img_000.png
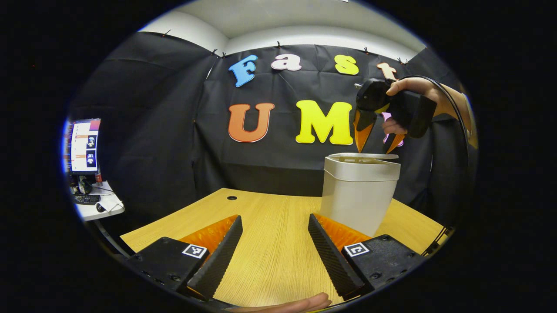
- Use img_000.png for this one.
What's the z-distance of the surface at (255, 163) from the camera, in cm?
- roughly 75.8 cm
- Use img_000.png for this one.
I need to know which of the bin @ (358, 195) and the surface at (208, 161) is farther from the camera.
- the surface at (208, 161)
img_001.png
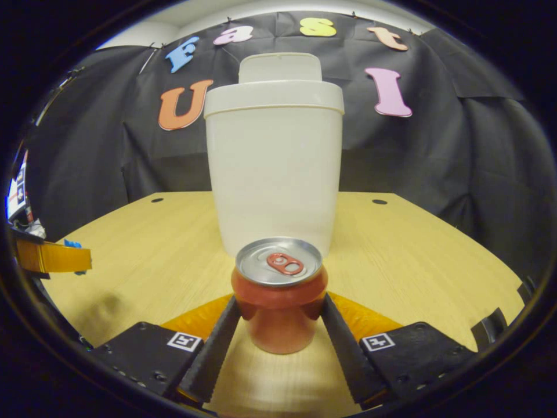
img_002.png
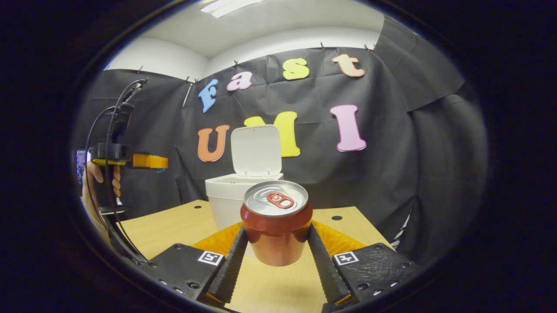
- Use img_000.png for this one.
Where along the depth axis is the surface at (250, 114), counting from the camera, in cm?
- roughly 77.7 cm
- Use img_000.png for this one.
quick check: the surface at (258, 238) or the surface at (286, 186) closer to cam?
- the surface at (258, 238)
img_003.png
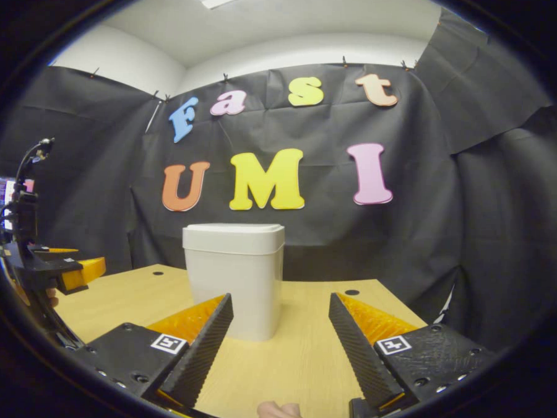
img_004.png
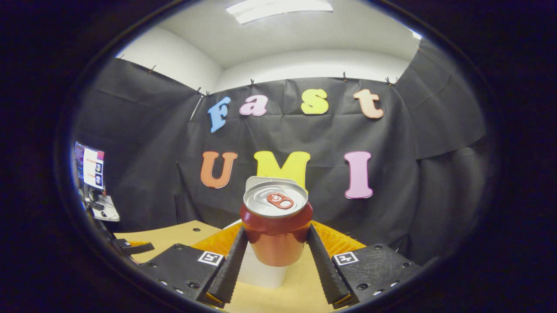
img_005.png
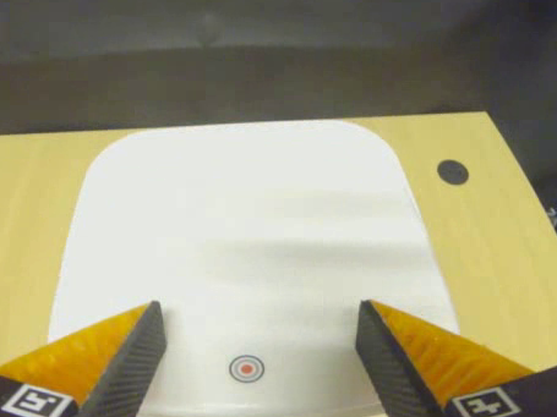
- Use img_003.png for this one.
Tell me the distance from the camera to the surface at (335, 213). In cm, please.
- roughly 76.7 cm
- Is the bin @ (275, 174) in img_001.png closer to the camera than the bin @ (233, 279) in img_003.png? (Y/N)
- Y
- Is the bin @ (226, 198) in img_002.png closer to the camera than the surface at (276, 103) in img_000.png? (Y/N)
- Y
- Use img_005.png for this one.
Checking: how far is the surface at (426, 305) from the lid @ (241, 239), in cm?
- roughly 10.4 cm
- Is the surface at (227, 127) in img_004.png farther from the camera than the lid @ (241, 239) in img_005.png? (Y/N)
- Y
